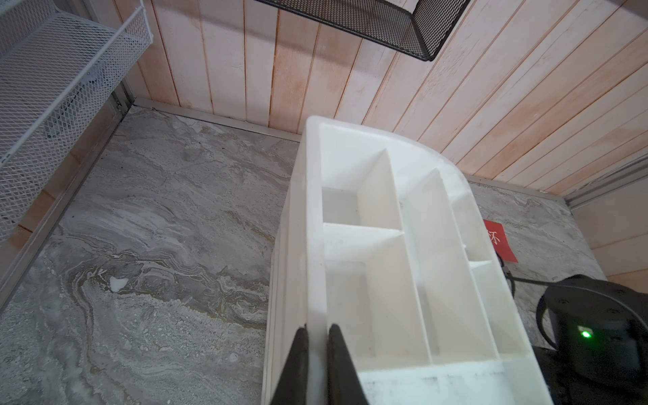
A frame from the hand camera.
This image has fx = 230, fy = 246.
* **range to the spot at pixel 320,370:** 0.080 m
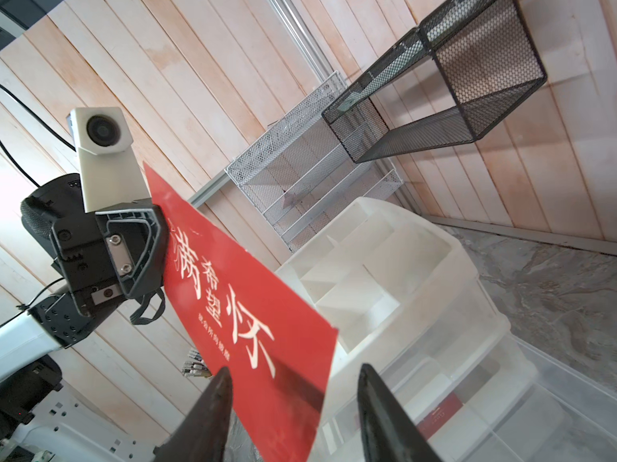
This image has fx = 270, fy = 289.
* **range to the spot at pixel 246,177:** 0.622 m
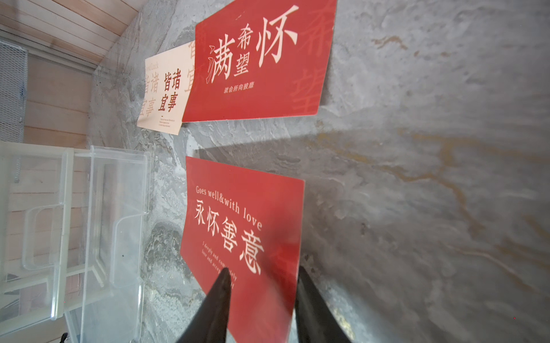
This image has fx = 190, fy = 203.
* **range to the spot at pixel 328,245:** 0.099 m
